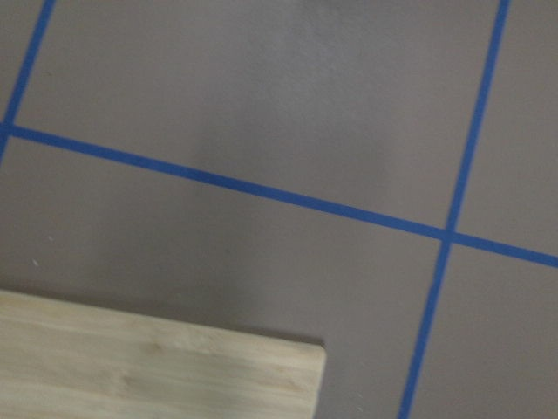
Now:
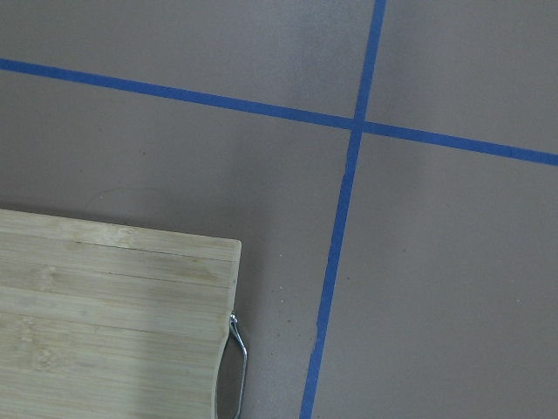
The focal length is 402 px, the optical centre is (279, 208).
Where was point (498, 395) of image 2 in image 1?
out of view
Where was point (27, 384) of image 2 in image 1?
out of view
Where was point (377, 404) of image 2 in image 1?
out of view
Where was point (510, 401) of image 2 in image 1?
out of view
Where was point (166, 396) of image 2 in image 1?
out of view
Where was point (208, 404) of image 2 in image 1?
out of view
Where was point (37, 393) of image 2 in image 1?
out of view
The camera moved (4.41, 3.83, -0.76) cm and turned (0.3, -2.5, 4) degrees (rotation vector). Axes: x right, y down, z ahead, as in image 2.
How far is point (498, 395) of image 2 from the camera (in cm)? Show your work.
In image 1: out of view, so can't triangulate
Depth by eye ≈ 35.9 cm
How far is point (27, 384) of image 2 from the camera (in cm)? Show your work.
In image 1: out of view, so can't triangulate
Depth by eye ≈ 34.2 cm
